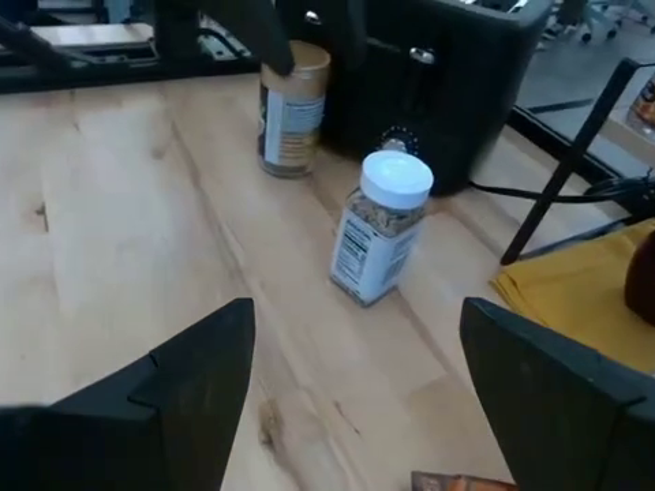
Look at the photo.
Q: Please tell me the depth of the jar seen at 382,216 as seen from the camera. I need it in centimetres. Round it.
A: 27 centimetres or so.
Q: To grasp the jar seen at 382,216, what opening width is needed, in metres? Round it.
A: Maybe 0.05 metres.
